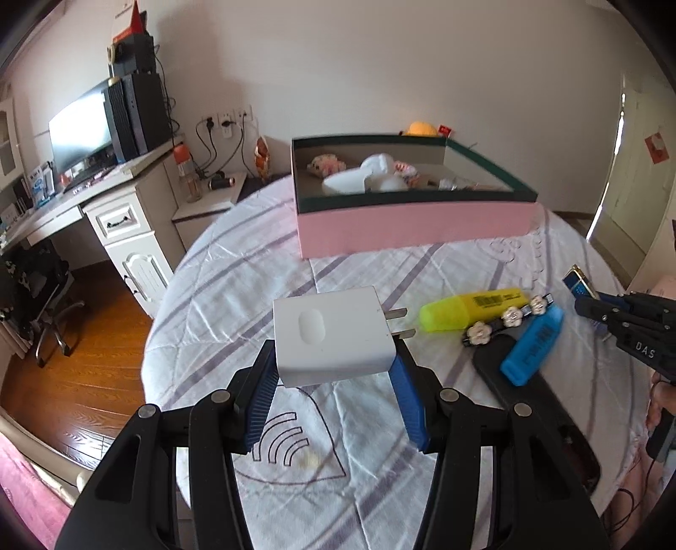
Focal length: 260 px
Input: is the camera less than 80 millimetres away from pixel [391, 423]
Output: nope
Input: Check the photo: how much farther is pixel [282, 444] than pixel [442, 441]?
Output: about 57 millimetres
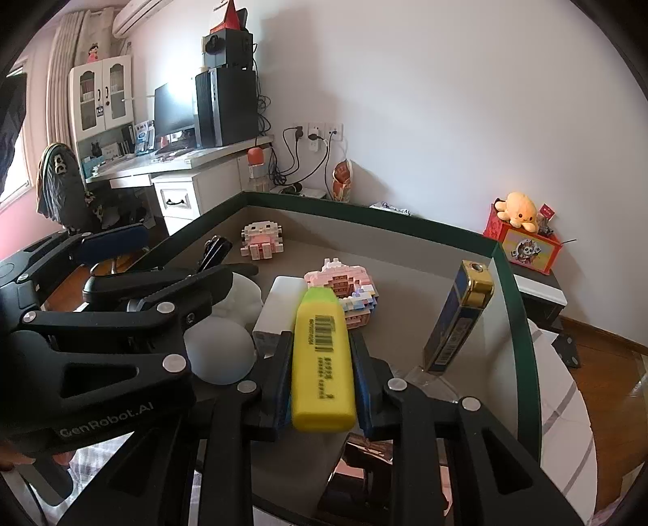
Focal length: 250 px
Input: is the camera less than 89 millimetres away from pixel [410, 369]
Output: nope
